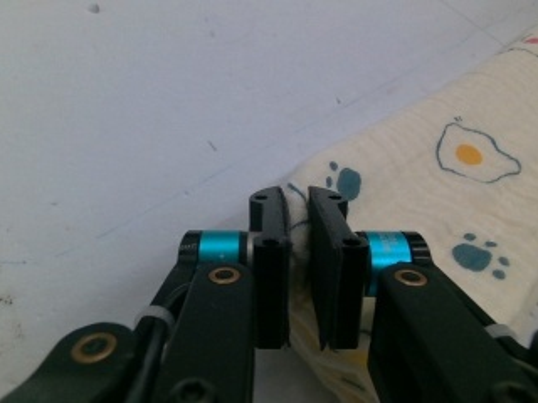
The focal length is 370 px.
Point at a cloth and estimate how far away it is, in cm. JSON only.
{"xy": [479, 172], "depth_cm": 12.5}
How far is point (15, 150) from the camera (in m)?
0.132
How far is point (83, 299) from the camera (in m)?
0.109
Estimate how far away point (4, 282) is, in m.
0.108
